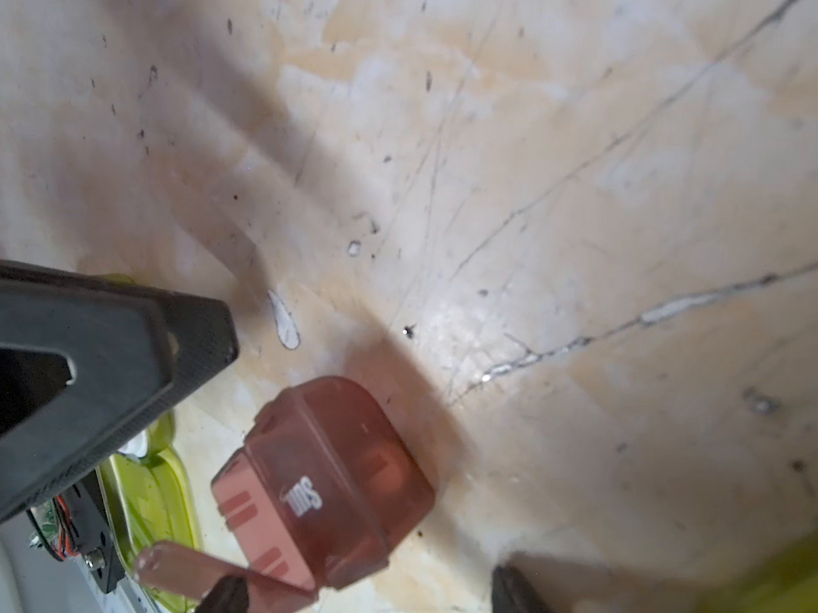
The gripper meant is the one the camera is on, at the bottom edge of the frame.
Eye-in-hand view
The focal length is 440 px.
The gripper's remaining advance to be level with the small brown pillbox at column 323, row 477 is 10 mm.
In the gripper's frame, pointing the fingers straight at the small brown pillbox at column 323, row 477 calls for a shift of 9 mm to the left and 26 mm up.
